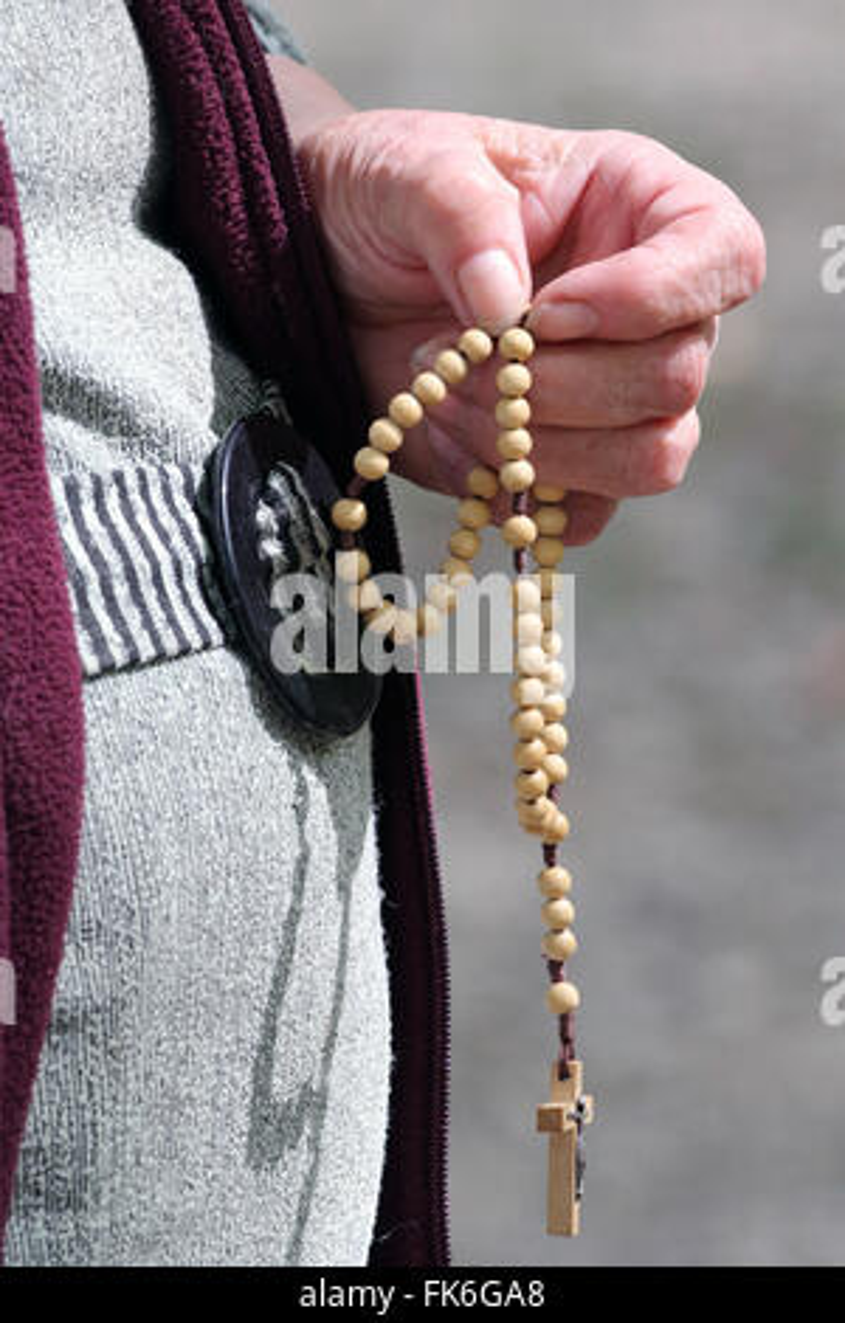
1. I need the length of the crucifix.
[1] 43 mm
[2] 21 mm
[3] 90 mm
[4] 187 mm
1
2. Report the depth value at the rosary.
[1] 465 mm
[2] 169 mm
[3] 771 mm
[4] 280 mm
3
